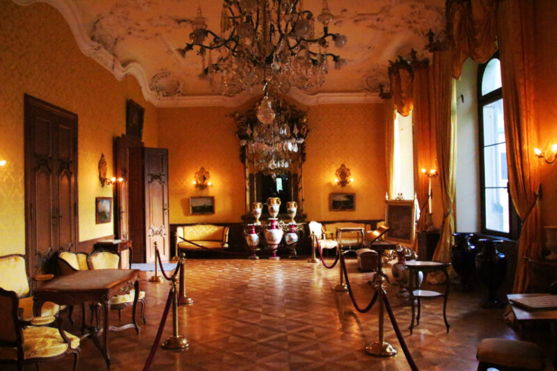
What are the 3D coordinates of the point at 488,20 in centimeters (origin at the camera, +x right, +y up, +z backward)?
(321, 252, -639)

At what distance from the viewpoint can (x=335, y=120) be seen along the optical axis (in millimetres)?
13664

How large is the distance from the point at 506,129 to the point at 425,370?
3771mm

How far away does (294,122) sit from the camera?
43.5 feet

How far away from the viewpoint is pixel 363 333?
210 inches

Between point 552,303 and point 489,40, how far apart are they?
15.4 ft

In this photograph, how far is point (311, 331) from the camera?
5457 mm

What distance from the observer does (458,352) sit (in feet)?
15.1

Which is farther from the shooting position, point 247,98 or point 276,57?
point 247,98

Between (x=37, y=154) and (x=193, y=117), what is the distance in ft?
24.1

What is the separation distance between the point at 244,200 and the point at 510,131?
28.9ft

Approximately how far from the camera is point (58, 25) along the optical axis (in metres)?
7.40

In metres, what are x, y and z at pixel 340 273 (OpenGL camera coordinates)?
(1.17, -1.65, -7.88)

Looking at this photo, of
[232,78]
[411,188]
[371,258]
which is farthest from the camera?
[411,188]

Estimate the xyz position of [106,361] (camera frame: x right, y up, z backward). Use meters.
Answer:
(-1.83, -1.87, -4.45)

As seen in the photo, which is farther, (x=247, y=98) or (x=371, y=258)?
(x=247, y=98)

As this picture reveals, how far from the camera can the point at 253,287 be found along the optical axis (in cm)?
835

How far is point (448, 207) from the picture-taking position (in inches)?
327

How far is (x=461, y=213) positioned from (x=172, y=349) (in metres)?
6.32

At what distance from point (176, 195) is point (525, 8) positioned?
10.7 metres

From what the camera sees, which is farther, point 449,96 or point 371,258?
point 371,258

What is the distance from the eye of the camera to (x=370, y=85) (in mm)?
13266

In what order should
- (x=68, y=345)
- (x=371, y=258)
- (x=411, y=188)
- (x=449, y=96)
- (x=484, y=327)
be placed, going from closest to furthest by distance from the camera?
(x=68, y=345)
(x=484, y=327)
(x=449, y=96)
(x=371, y=258)
(x=411, y=188)
